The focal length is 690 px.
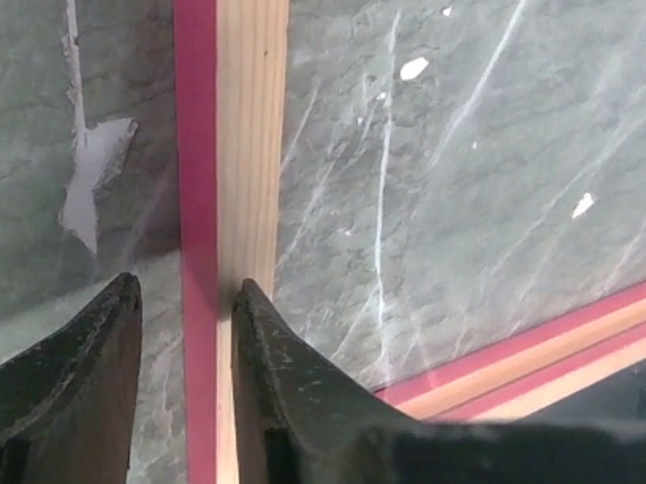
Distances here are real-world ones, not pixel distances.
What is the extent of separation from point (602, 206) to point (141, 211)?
0.579 ft

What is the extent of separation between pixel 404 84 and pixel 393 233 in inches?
1.83

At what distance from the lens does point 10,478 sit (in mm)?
51

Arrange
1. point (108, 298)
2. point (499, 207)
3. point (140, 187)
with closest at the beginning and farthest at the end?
point (108, 298)
point (140, 187)
point (499, 207)

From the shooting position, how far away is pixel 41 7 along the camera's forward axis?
0.373 feet

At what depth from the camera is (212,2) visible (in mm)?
120

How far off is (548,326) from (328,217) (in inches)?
5.29

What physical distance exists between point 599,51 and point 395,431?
0.203m

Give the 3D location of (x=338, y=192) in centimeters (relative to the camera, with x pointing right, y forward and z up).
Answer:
(0.3, 18.1, 1.3)

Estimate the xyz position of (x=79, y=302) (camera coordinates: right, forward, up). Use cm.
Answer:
(-5.6, 15.2, -1.4)

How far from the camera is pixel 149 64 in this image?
0.132m

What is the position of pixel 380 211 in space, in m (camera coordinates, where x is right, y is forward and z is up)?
(0.015, 0.194, 0.009)

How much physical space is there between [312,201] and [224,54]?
60 millimetres

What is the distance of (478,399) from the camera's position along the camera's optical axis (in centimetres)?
26.6

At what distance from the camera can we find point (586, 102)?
0.723ft

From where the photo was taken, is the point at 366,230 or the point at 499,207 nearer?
the point at 366,230

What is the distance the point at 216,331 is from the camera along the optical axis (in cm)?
15.9

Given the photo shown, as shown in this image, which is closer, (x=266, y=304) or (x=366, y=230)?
(x=266, y=304)

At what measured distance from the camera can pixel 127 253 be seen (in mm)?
152

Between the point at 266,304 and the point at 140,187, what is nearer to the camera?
the point at 266,304

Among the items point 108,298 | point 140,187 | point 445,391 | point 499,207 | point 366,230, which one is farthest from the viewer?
point 445,391

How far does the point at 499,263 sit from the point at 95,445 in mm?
178

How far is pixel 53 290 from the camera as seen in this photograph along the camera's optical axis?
0.479ft
